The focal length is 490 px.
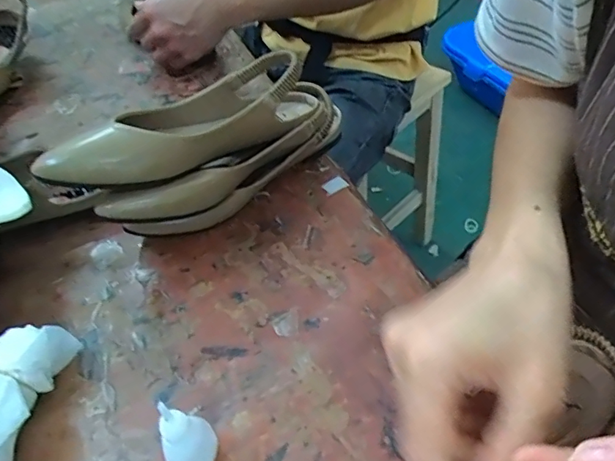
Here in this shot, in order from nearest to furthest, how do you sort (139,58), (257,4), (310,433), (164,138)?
(310,433)
(164,138)
(257,4)
(139,58)

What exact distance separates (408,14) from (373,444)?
23.74 inches

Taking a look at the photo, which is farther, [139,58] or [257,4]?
[139,58]

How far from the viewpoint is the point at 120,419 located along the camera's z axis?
1.086 ft

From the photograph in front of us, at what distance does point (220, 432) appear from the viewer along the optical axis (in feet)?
1.038

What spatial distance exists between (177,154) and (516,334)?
0.896 ft

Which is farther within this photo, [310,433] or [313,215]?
[313,215]

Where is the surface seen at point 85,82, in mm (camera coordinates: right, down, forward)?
(-312, -208, 685)

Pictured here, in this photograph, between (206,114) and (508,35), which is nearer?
(508,35)

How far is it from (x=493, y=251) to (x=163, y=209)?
25.0 cm

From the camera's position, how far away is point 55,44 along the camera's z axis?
79.7 cm

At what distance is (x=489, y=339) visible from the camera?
204 millimetres

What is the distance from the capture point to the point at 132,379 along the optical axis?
1.149 feet

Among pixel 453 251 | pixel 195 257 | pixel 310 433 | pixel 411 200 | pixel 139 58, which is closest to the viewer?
pixel 310 433

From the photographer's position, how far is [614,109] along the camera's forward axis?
0.732ft

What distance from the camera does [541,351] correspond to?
204 mm

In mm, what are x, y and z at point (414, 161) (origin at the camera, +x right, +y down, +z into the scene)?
(253, -165, 1158)

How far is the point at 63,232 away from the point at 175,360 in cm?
19.5

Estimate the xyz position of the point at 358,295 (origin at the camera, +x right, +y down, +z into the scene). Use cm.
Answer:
(4.0, 5.1, 38.1)

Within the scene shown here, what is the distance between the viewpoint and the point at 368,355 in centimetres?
34.9

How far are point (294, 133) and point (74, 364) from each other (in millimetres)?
253

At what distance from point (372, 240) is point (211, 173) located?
14.6 cm

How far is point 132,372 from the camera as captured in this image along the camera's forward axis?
355 mm
